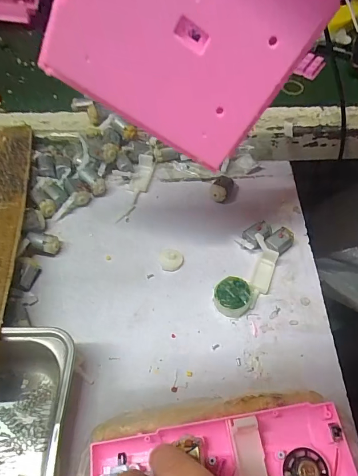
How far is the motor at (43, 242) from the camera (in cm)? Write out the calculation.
Edge pixels: (26, 237), (61, 246)
True span ≈ 3.5 cm
Span in pixels = √((61 − 26)² + (246 − 237)²) = 36 px
Focal length ≈ 350 px
Depth = focal length × true span ÷ span in pixels = 350 × 3.5 ÷ 36 = 34.0 cm
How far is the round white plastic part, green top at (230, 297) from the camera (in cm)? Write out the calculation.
Edge pixels: (232, 276), (232, 317)
True span ≈ 3.7 cm
Span in pixels = 317 − 276 = 41 px
Depth = focal length × true span ÷ span in pixels = 350 × 3.7 ÷ 41 = 31.6 cm
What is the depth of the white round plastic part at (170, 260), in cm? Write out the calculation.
Edge pixels: (159, 260), (184, 260)
True span ≈ 2.4 cm
Span in pixels = 184 − 159 = 25 px
Depth = focal length × true span ÷ span in pixels = 350 × 2.4 ÷ 25 = 33.6 cm
